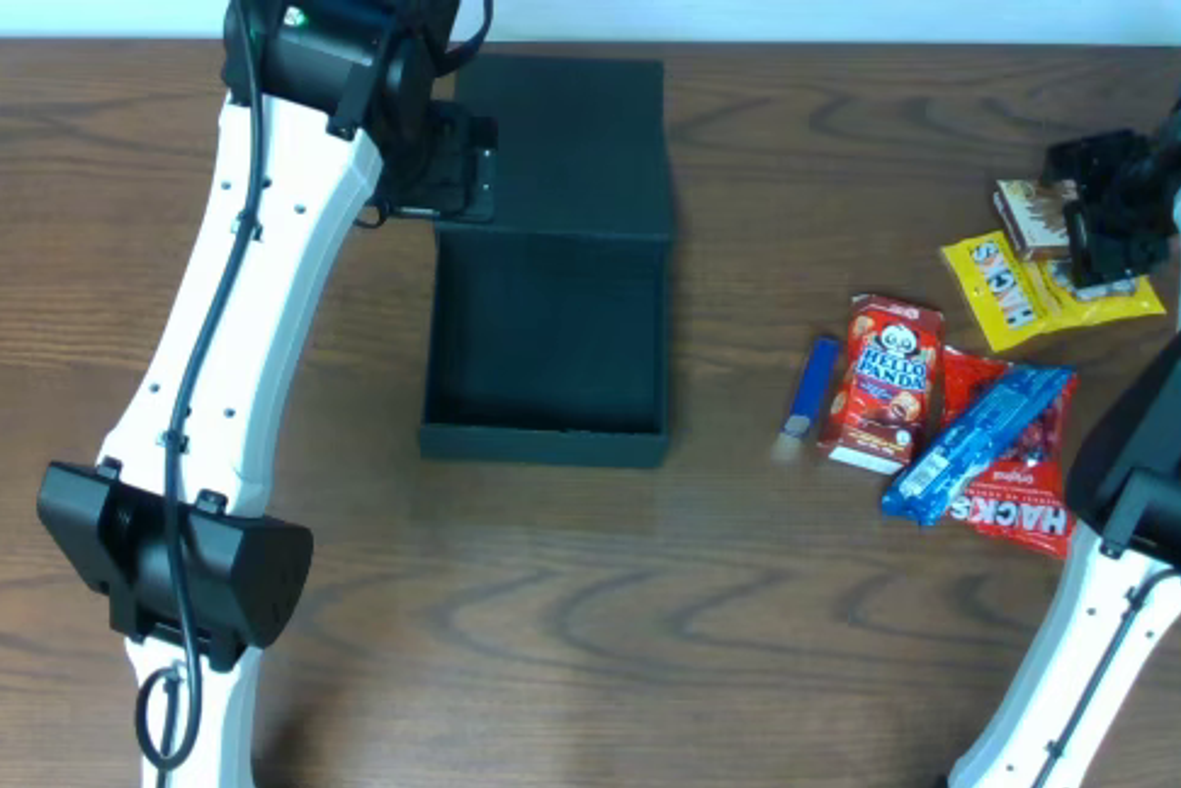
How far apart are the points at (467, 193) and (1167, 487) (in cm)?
43.7
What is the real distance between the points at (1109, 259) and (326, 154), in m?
0.681
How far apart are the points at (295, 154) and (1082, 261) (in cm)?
69.3
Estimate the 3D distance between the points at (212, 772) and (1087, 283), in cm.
75.8
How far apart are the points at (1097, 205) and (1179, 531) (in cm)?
35.0
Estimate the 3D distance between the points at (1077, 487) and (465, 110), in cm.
42.8
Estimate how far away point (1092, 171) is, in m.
0.879
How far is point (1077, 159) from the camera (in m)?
0.878
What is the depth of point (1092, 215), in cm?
87.7
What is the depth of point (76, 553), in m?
0.501
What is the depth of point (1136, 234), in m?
0.855
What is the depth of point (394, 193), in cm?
65.7
